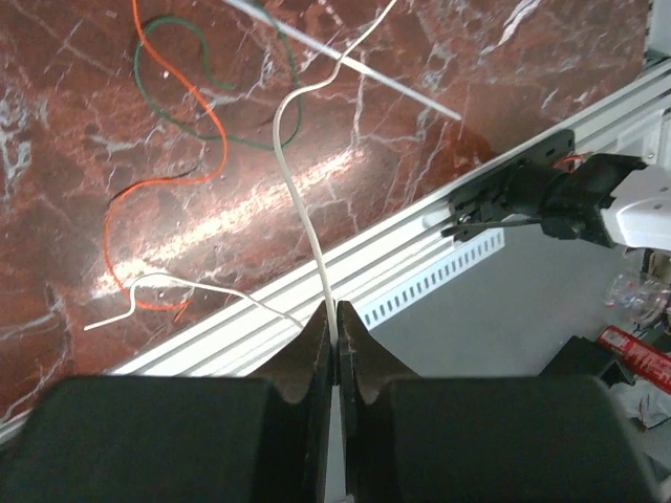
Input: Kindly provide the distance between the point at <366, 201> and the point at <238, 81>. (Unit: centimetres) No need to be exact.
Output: 17 centimeters.
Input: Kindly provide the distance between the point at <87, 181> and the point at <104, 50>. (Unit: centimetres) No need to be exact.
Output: 10 centimeters.
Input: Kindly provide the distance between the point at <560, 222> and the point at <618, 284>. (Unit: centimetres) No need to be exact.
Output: 43 centimeters.
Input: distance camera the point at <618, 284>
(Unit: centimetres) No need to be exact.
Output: 72 centimeters.
